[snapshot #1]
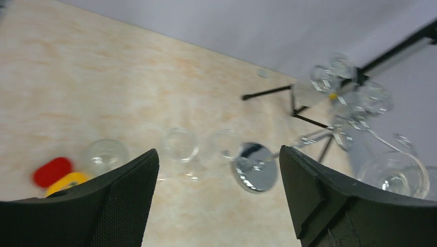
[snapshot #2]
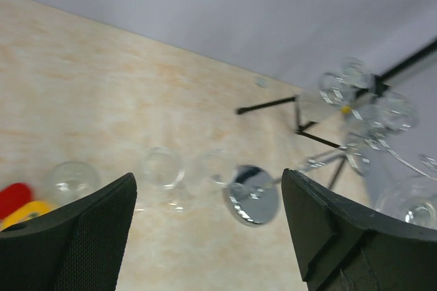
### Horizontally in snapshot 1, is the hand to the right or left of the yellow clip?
Right

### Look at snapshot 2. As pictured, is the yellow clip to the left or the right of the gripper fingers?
Left

